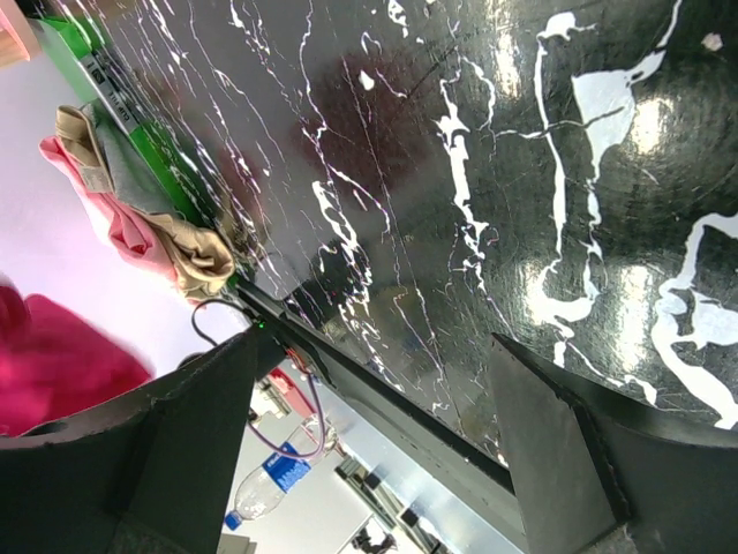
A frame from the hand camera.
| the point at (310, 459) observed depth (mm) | 861 |
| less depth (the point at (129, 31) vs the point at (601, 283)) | point at (601, 283) |
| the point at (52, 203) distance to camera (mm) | 639 |
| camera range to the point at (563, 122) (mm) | 108 |
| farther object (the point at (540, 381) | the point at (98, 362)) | point at (98, 362) |
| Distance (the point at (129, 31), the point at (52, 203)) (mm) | 462 |
